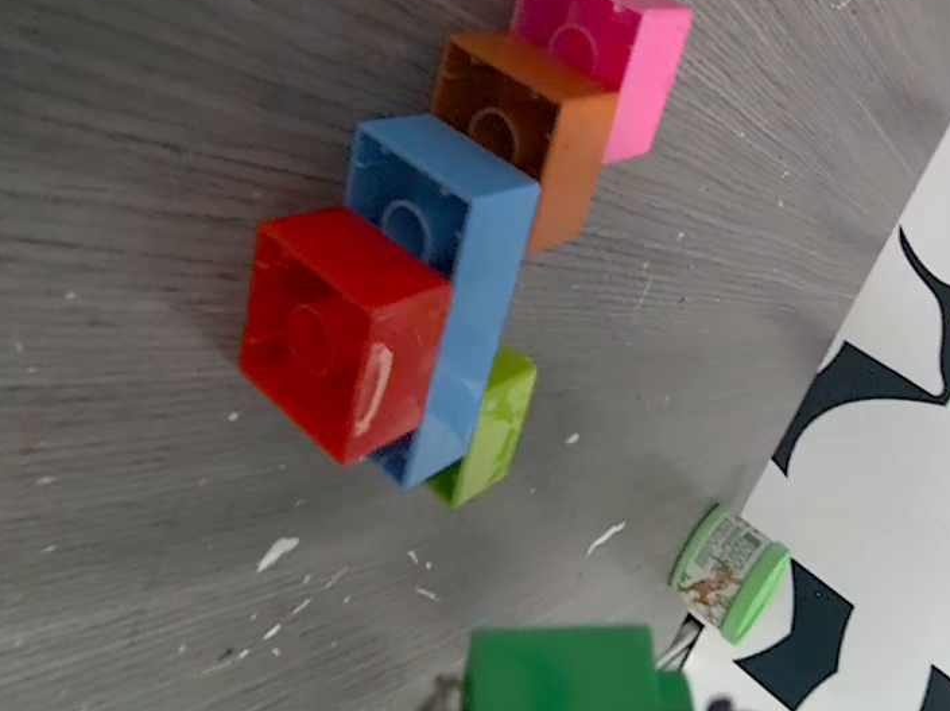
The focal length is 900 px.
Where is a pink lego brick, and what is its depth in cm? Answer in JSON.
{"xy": [589, 14], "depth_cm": 18.2}
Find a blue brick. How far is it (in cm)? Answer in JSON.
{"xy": [454, 205], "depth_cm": 16.8}
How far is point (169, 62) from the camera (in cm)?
13.3
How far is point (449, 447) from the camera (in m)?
0.19
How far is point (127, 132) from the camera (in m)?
0.13
